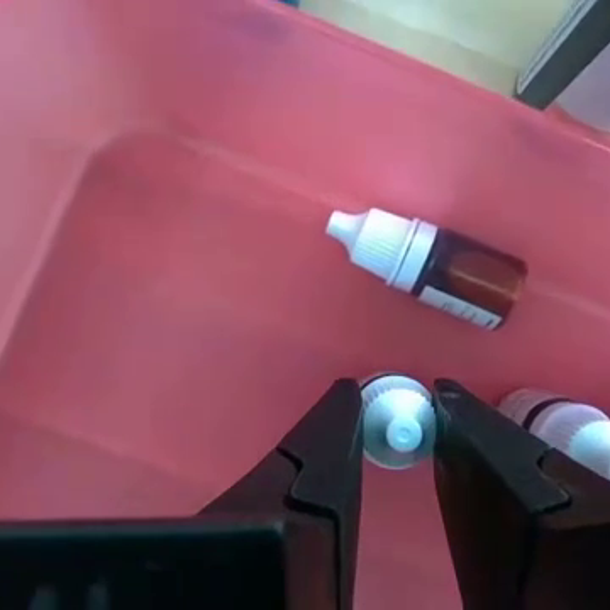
Input: Roughly how long would you say the stray bottle seen at (465, 278) is? Report lengths in centimetres. Tell me briefly.
Output: It's 4.8 centimeters long.
Input: Edge to edge, how wide is the stray bottle seen at (465, 278)? Report lengths in centimetres. Tell me briefly.
Output: Roughly 1.7 centimeters.
